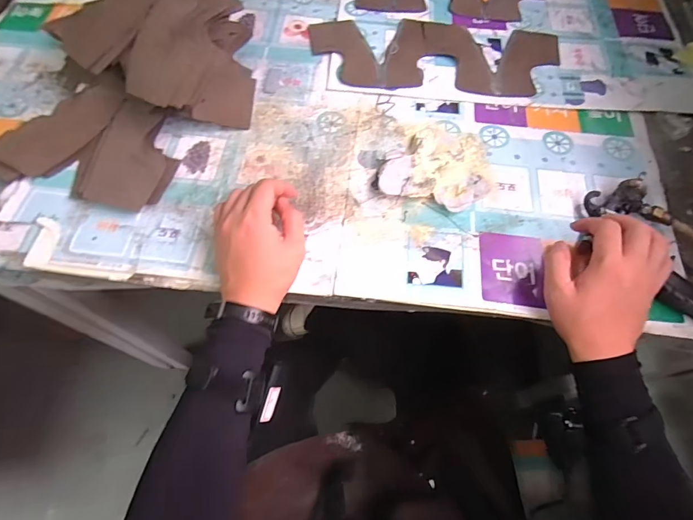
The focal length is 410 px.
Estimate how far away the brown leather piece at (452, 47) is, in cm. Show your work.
Endpoints: (310, 48), (559, 62)
Physical span ≈ 36.7 cm
Span in pixels = √((559 − 310)² + (62 − 48)²) = 249 px
Depth = focal length × physical span / span in pixels = 410 × 36.7 / 249 = 60.4 cm
